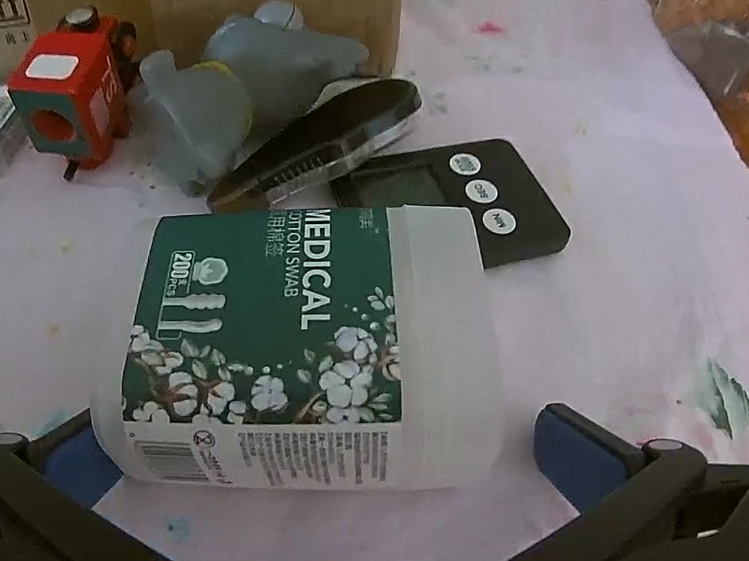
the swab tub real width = 79 mm.
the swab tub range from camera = 116 mm.
